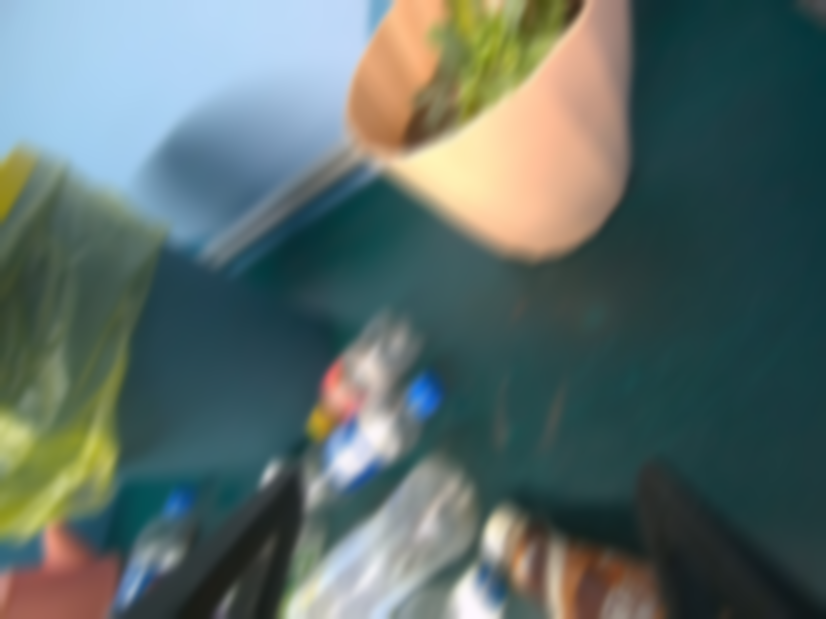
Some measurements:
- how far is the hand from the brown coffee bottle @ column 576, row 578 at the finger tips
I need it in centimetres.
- About 16.6 cm
